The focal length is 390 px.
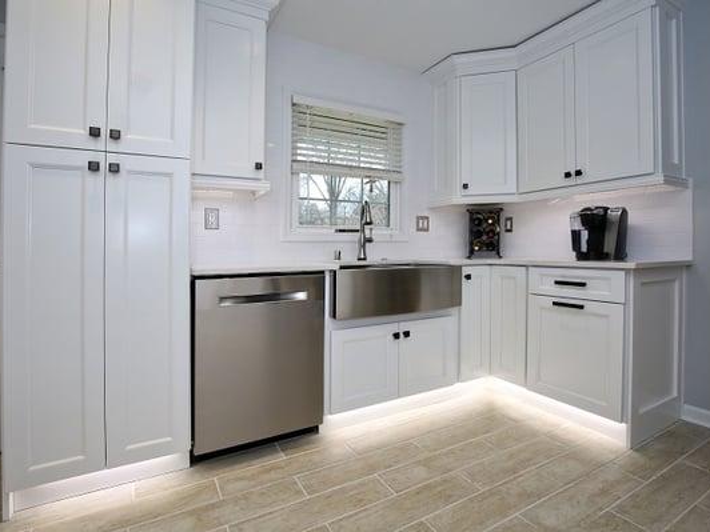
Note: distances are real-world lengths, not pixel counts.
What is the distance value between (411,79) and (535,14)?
0.98m

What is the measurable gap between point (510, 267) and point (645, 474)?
129cm

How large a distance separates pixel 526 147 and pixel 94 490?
3.13 metres

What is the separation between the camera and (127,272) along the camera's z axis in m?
1.63

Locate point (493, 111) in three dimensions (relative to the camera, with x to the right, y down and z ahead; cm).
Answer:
(102, -114, 284)

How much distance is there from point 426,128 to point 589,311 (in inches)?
72.8

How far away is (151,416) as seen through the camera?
1690mm

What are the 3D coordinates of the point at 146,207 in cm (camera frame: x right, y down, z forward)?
(-88, -25, 165)

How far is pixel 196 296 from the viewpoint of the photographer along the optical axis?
5.75 feet

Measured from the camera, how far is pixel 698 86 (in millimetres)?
2194

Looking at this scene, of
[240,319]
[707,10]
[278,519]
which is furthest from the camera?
[707,10]

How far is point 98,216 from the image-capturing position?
157 cm

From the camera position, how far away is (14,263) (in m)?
1.46

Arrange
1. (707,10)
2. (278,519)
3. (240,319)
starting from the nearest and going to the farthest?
(278,519) → (240,319) → (707,10)

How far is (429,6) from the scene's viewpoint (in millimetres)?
2286

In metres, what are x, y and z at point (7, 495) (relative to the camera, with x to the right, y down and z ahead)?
(-1.30, 0.86, 1.47)

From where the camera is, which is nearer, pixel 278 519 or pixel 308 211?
pixel 278 519

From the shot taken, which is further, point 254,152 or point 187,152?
point 254,152

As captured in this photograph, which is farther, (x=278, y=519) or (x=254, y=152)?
(x=254, y=152)

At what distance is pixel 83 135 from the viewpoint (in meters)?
1.55

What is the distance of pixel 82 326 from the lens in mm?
1564

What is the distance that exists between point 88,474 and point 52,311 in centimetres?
69

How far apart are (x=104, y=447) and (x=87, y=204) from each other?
39.0 inches
